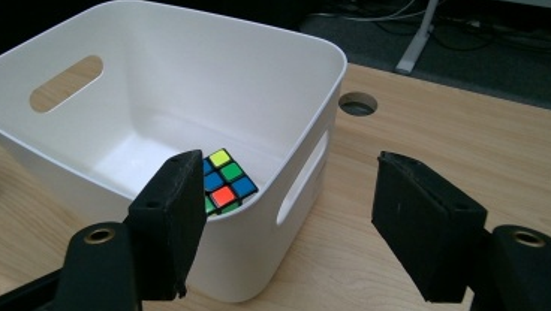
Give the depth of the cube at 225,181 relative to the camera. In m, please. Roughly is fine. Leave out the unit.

0.27

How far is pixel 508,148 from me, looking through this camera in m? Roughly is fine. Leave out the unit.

0.37

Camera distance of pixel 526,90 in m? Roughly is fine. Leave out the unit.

1.46

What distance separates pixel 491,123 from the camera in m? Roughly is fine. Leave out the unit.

0.40

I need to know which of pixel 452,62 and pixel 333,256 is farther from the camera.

pixel 452,62

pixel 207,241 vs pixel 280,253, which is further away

pixel 280,253

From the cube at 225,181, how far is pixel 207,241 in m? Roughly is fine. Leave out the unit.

0.11

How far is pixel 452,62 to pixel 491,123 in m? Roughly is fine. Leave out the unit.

1.41

